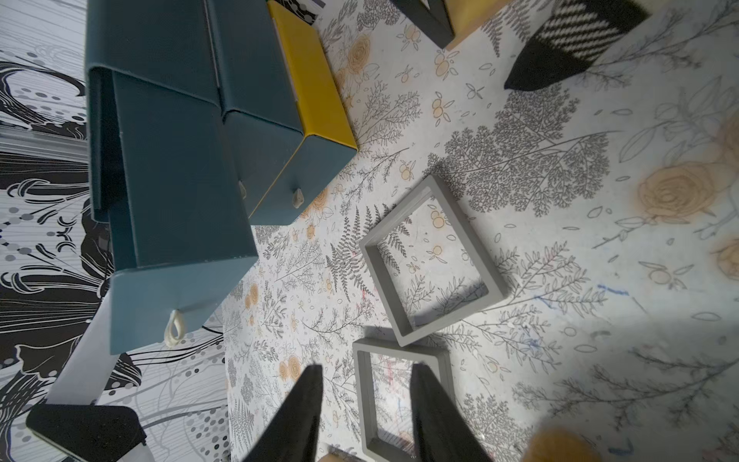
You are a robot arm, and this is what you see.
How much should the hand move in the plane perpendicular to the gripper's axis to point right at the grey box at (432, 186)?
5.6 cm right / 2.0 cm up
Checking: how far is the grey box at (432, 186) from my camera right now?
22.3 cm
